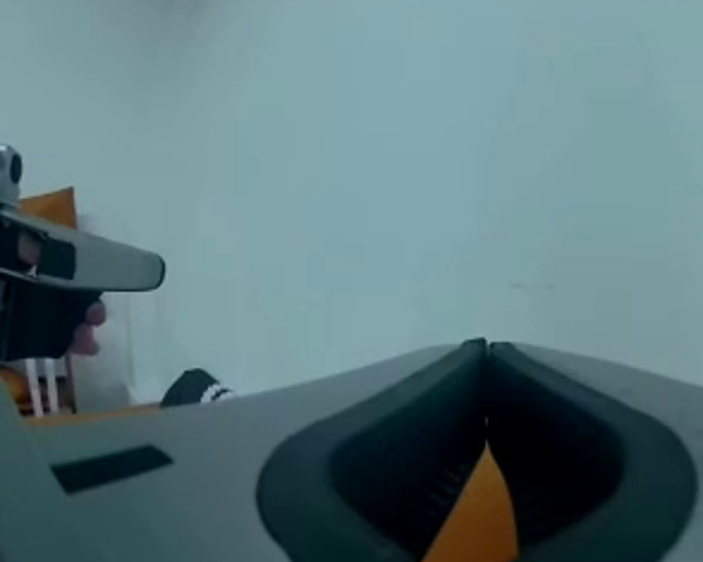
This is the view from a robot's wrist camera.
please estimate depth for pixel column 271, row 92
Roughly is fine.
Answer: around 88 centimetres
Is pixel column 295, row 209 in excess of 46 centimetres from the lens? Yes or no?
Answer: yes
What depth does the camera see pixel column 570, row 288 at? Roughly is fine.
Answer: around 42 centimetres
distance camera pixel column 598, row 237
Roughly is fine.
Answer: around 38 centimetres
